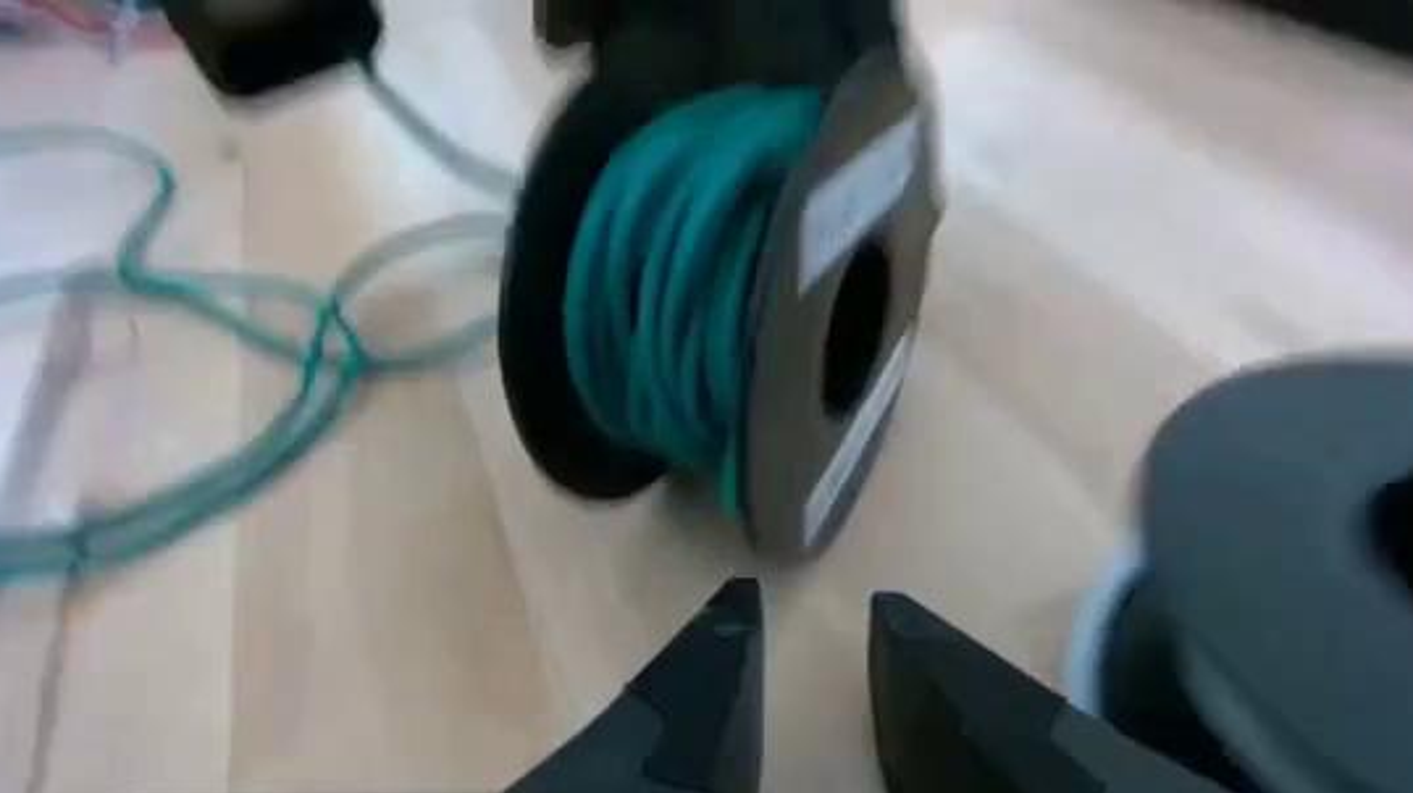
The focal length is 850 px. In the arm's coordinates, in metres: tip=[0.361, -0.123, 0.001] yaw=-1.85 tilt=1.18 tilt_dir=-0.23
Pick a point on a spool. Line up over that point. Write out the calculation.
Spool: at (713, 263)
Spot straight below the gripper: (824, 671)
Error right in the picture ~ -0.010 m
Error up in the picture ~ 0.026 m
Picture right, in the arm's axes = (cos(yaw), sin(yaw)) = (cos(-1.85), sin(-1.85)) = (-0.276, -0.961)
Picture up, in the arm's axes = (-sin(yaw), cos(yaw)) = (0.961, -0.276)
Move = error right * picture right + error up * picture up = -0.010 * (-0.276, -0.961) + 0.026 * (0.961, -0.276) = (0.028, 0.002) m
Goal = tip + move = (0.361, -0.123) + (0.028, 0.002) = (0.389, -0.121) m
Distance to move = sqrt(0.028**2 + 0.002**2) = 0.028 m
Already lined up (within 0.02 m)? 0.028 >= 0.02, so no
